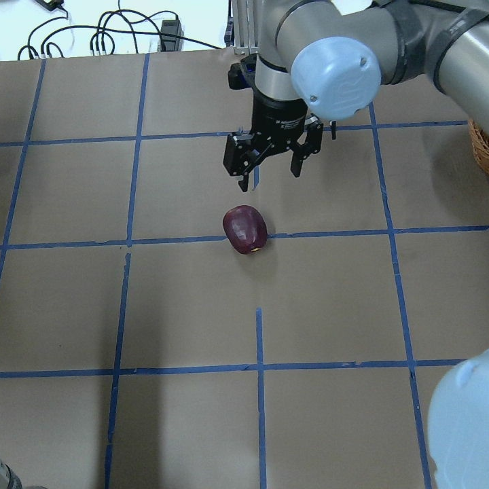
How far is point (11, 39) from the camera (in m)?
1.24
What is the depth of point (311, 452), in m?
0.72
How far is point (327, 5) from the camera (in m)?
0.48
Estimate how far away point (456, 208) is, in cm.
88.3
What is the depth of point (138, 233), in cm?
90.2
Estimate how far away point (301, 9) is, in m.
0.48
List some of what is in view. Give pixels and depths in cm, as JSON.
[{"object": "black power adapter", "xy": [168, 43], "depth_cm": 116.9}]
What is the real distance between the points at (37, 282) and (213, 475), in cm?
46.0
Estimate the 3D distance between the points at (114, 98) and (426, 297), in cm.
76.4
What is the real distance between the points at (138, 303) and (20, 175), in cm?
38.9
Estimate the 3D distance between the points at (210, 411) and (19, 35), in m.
1.09
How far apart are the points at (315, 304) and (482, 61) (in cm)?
50.5
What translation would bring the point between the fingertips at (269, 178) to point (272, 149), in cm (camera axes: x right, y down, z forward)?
0.0, -3.1, -7.9
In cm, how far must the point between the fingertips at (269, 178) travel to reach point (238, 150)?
10.9
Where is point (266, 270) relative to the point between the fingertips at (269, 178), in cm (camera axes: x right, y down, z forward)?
0.0, 15.1, 10.2
